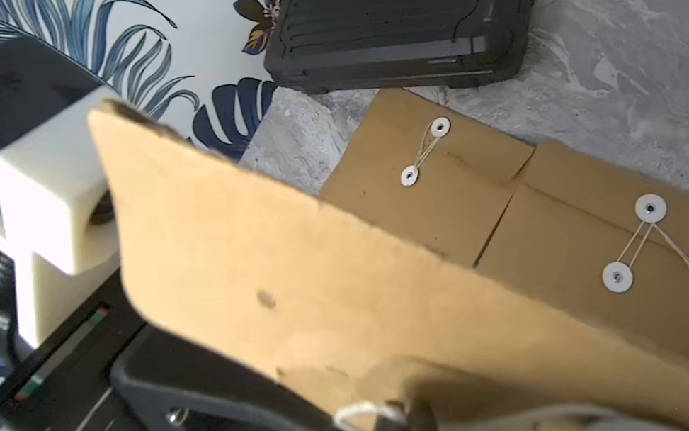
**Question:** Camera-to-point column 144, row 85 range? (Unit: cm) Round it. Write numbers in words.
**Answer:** Sixty-nine centimetres.

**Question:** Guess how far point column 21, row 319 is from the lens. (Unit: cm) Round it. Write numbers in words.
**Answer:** Sixteen centimetres.

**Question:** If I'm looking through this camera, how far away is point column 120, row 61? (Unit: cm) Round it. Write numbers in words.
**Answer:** Sixty-six centimetres.

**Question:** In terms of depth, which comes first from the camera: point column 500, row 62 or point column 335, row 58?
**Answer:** Point column 500, row 62.

